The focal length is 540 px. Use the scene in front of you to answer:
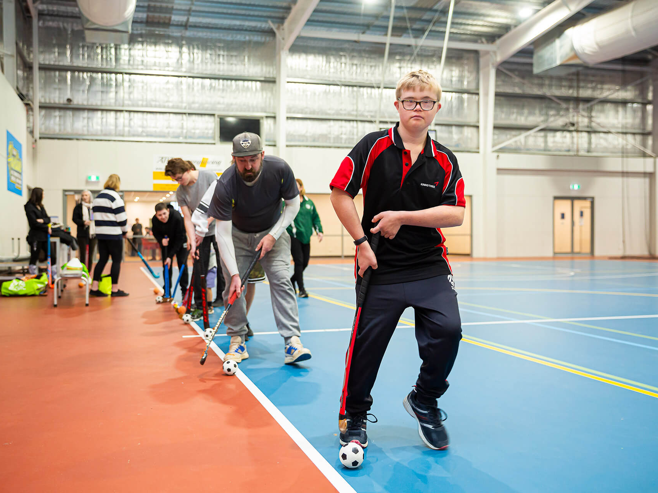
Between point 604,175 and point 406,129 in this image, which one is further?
point 604,175

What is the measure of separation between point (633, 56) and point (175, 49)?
62.2 feet

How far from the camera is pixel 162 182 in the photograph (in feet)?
63.1

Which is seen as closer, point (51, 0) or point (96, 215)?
point (96, 215)

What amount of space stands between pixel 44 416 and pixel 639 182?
26.4 m

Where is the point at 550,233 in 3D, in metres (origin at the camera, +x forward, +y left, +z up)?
(23.85, -9.73, 0.55)

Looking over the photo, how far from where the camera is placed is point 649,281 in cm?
1126

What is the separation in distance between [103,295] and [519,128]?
19.8 meters

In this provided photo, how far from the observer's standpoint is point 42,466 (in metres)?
2.36

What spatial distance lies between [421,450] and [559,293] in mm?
7328

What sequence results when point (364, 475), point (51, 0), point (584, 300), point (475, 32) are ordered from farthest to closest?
1. point (475, 32)
2. point (51, 0)
3. point (584, 300)
4. point (364, 475)

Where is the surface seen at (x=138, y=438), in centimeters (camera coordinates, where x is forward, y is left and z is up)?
(271, 97, -98)

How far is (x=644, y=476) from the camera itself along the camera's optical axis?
226 cm

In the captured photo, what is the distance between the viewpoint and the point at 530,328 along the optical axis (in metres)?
5.76

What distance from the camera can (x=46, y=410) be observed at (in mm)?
3124

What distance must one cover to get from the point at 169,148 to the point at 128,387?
58.1 ft

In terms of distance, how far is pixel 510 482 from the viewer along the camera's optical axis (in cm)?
221

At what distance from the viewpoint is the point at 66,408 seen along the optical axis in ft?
10.4

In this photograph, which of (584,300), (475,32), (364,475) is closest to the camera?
(364,475)

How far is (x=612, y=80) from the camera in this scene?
24.5 meters

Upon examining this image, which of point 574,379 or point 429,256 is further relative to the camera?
point 574,379

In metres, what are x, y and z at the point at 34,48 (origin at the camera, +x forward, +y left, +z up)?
(18.46, 10.29, 6.90)

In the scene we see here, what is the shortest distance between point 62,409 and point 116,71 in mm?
19417
